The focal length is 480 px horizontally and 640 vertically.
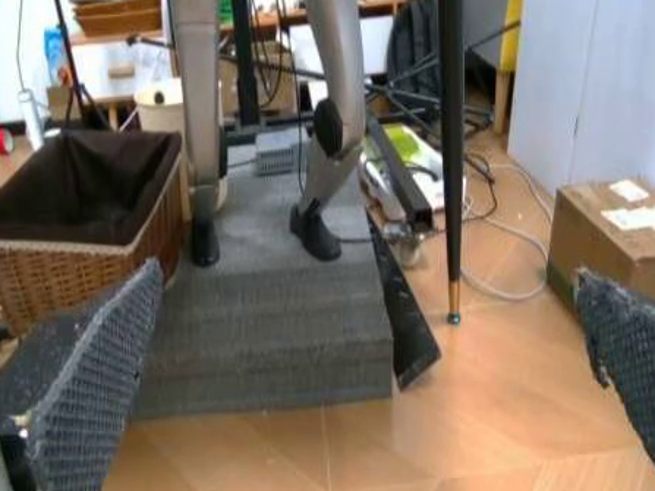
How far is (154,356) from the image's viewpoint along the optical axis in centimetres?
97.1

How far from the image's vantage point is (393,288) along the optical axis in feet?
3.831

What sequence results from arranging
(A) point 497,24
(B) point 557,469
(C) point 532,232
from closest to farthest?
(B) point 557,469 → (C) point 532,232 → (A) point 497,24

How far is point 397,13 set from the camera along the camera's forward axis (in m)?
2.243

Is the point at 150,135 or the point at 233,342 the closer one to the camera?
the point at 233,342

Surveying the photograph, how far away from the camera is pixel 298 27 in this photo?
225.1 centimetres

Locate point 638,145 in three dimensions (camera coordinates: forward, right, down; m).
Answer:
(1.227, 0.796, -0.191)

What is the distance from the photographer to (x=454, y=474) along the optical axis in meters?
0.869

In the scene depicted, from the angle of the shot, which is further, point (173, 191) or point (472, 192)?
point (472, 192)

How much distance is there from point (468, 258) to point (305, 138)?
640 millimetres

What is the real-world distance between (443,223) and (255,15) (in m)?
1.211

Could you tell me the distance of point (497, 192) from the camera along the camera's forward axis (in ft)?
5.580

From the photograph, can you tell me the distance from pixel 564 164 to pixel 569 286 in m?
0.491

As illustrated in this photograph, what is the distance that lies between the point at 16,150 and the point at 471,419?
7.909 ft

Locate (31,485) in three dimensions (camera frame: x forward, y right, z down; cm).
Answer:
(6.9, -4.5, 2.7)

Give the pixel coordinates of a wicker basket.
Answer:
(87,216)

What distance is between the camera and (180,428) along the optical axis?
983mm

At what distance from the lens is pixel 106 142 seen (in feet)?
4.073
